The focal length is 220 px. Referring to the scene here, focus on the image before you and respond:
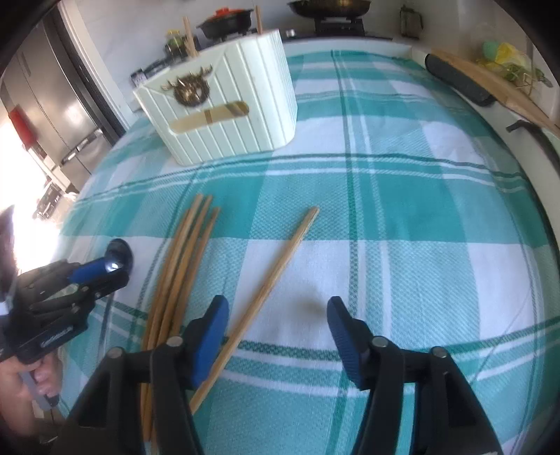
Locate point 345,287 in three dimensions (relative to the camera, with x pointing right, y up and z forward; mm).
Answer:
(44, -29, 132)

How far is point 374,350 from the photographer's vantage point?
0.227ft

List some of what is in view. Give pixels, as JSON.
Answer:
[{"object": "steel fridge", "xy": [52, 116]}]

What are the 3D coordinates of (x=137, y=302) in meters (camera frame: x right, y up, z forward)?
(-0.127, -0.054, 0.161)

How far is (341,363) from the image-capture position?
0.109 meters

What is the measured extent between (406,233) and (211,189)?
7.21 inches

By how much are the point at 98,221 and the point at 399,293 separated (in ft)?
1.295

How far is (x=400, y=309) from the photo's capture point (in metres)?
0.114

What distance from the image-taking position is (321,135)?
21.5 centimetres

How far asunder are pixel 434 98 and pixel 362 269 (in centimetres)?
35.7

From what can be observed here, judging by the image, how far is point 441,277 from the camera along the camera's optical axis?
4.54 inches

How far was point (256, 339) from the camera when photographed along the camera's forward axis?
12.8cm

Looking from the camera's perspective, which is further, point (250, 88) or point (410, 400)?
point (250, 88)

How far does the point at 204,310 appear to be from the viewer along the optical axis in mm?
144

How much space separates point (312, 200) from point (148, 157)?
308mm

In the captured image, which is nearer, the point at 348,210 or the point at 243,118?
the point at 348,210

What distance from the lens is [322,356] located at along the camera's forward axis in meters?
0.113

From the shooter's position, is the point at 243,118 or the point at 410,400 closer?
the point at 410,400
